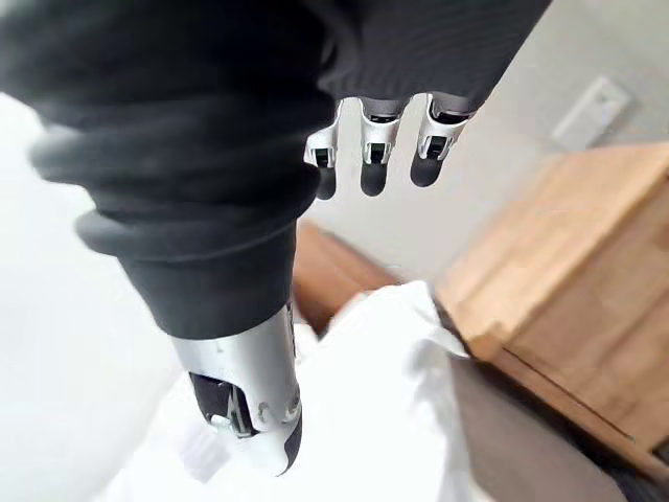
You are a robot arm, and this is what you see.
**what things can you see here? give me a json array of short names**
["robot hand", "white fabric", "wooden cabinet", "wall", "wall outlet or switch plate"]

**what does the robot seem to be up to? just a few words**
reaching toward some white fabric

**Estimate depth: the point at x=537, y=322. Use a full sentence.**
The picture puts the point at x=537, y=322 at a depth of 460 millimetres.

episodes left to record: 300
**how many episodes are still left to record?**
there are 300 episodes left to record.

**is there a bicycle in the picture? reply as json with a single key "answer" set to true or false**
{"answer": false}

